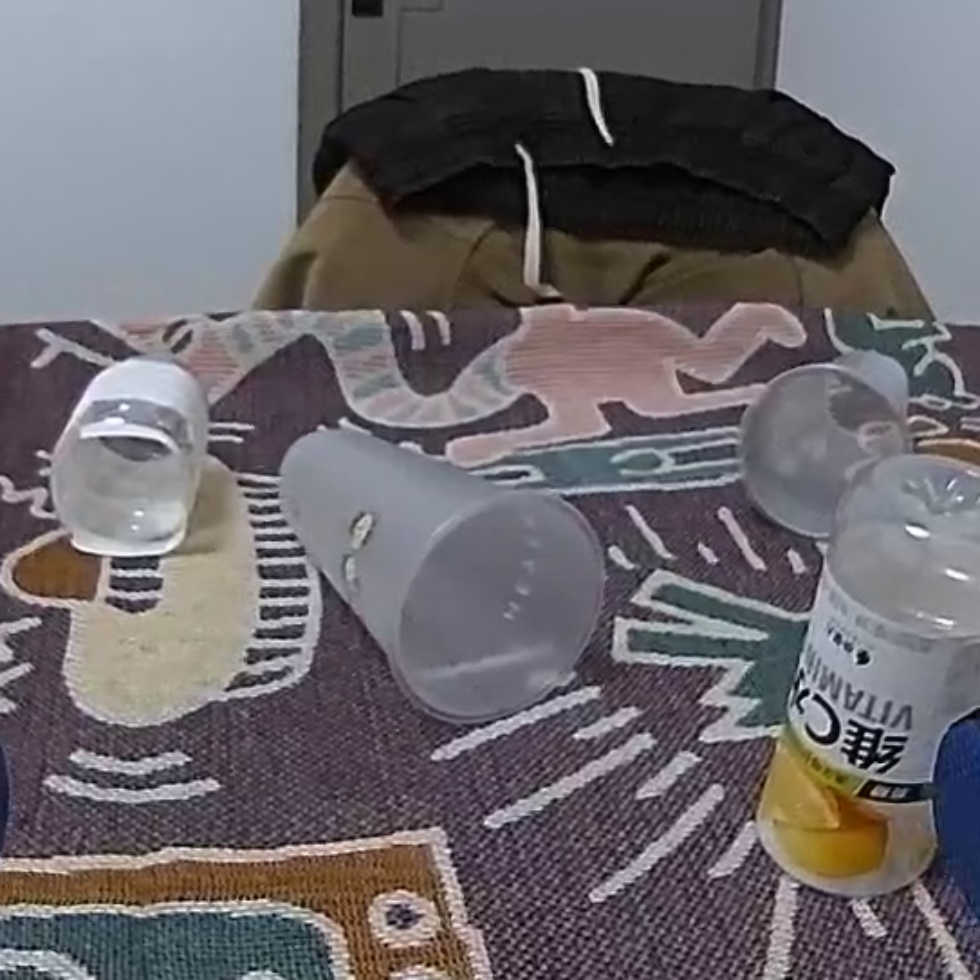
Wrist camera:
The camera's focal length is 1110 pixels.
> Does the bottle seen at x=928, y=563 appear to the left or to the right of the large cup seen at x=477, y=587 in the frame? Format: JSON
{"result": "right"}
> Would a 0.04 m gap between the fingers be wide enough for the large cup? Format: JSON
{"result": false}
